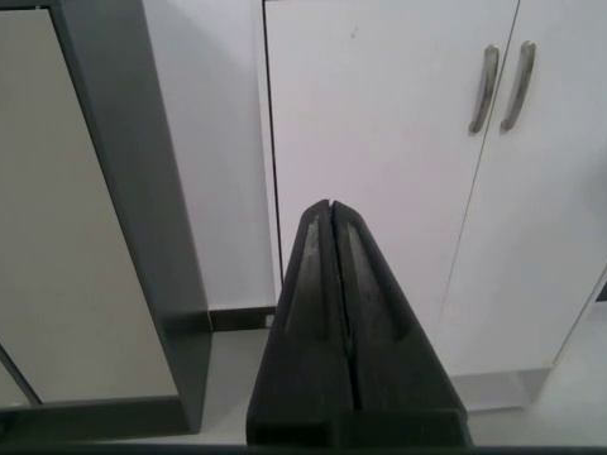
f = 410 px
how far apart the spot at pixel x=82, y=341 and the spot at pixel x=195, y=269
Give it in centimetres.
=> 25.7
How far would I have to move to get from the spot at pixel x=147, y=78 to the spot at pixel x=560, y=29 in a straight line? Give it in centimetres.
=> 47.5
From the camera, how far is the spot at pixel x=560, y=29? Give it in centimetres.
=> 38.4
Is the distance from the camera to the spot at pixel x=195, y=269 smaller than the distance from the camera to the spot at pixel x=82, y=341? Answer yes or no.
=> No
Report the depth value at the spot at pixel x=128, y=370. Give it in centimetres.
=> 61.5
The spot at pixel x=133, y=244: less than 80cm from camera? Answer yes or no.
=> Yes
